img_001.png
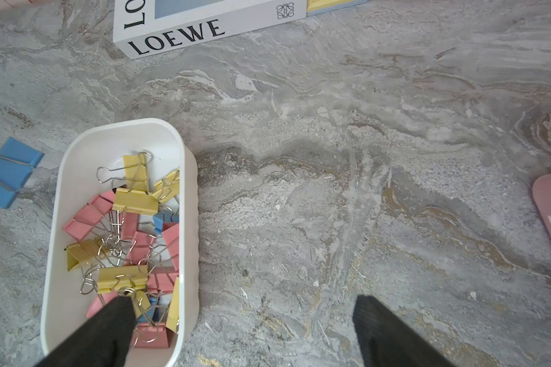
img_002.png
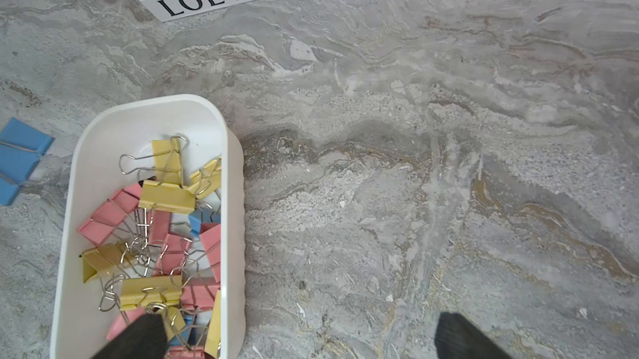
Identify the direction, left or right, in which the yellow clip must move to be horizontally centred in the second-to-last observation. right
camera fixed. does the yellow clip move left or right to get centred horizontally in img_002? right
